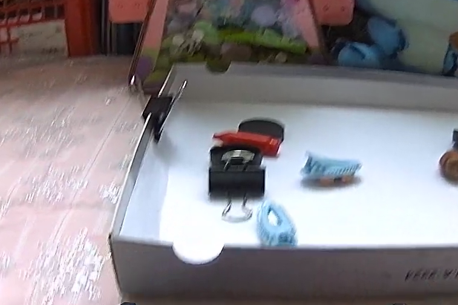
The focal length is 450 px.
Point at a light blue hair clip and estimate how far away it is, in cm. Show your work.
Position in the image: (275, 227)
Edge pixels: (256, 223), (293, 223)
Span in the image = 293 − 256 = 37 px
Physical span ≈ 1.9 cm
Depth = focal length × physical span / span in the image = 450 × 1.9 / 37 = 23.1 cm
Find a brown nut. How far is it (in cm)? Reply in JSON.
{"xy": [452, 164], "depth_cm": 29.5}
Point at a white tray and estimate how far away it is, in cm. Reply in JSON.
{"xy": [353, 262], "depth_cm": 19.1}
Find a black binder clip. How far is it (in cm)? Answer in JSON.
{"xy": [236, 178], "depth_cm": 26.1}
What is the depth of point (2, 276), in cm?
20.0
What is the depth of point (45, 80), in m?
0.40
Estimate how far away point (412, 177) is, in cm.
30.1
